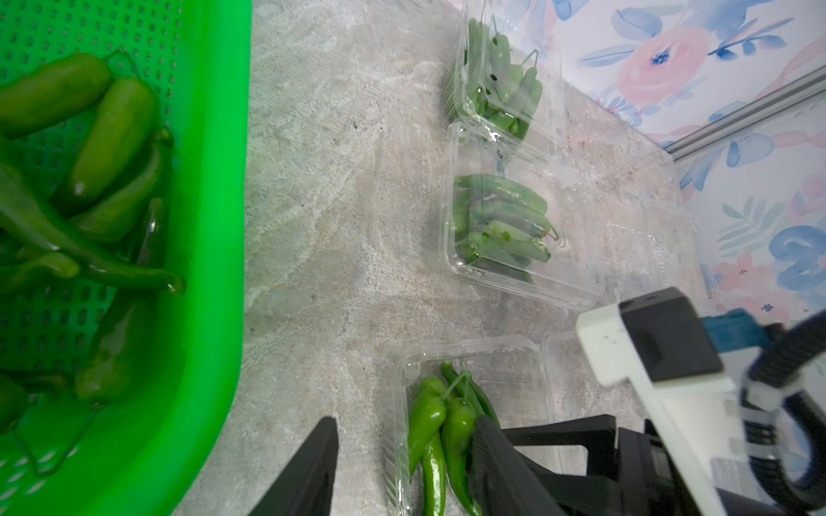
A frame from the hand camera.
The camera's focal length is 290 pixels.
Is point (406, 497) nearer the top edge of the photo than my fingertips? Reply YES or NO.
NO.

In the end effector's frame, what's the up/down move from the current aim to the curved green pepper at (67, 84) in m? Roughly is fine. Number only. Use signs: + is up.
0.10

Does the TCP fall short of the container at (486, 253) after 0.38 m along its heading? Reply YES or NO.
NO.

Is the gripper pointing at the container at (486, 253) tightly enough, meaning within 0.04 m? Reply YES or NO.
NO.

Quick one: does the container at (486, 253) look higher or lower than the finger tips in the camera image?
Higher.

